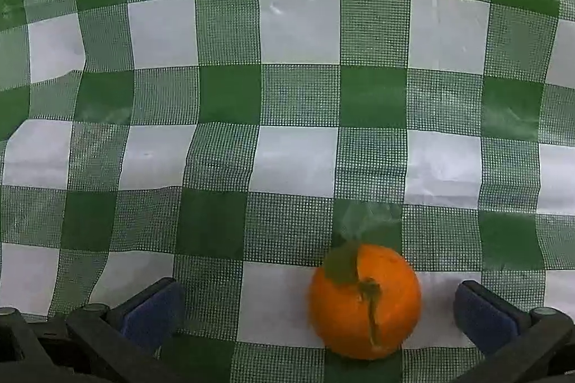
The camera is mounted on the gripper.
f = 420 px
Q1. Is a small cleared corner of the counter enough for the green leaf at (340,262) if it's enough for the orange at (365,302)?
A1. yes

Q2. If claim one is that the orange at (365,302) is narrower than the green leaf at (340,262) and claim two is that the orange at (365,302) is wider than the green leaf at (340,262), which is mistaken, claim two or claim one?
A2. claim one

